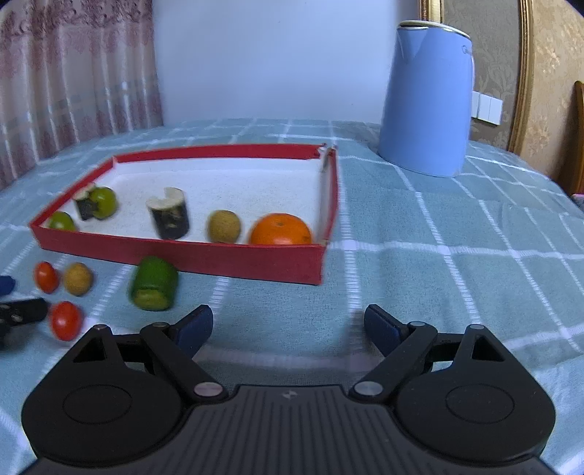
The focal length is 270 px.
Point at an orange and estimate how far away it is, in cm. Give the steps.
Pixel: (281, 229)
Opposite edges: (251, 229), (310, 229)
Size in the image = 310 − 251 = 59 px
True size ≈ 4.0 cm
Distance from the camera = focal length × true size ÷ size in the image = 270 × 4.0 ÷ 59 = 18.3 cm
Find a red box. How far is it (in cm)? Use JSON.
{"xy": [226, 260], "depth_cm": 17.8}
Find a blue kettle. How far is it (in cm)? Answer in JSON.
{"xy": [427, 99], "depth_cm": 30.1}
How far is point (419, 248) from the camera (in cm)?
21.4
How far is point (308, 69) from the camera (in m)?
0.895
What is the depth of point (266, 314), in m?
0.166
